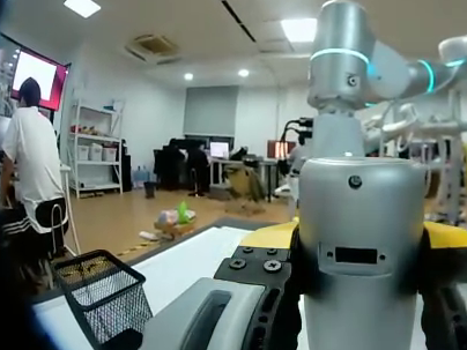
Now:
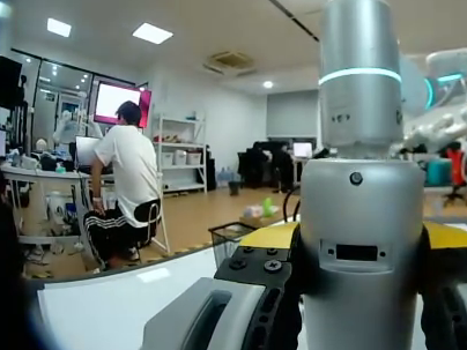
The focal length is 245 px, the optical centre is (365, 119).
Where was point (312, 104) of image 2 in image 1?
[231, 101]
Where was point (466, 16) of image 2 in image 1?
[404, 17]
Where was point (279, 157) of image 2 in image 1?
[195, 157]
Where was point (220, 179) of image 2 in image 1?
[136, 179]
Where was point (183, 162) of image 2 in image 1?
[98, 157]
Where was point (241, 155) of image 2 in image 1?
[157, 152]
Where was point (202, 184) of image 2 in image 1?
[118, 183]
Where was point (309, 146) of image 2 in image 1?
[226, 146]
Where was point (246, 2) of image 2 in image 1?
out of view
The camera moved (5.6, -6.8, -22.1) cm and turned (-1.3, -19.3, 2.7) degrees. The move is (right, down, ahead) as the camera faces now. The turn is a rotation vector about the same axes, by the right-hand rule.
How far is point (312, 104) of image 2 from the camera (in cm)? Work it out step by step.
Match in image 1: (231, 101)
Lens distortion: too large to triangulate
Estimated depth ≈ 569.6 cm
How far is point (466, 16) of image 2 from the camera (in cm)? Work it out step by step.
Match in image 1: (404, 17)
Lens distortion: too large to triangulate
Estimated depth ≈ 276.7 cm
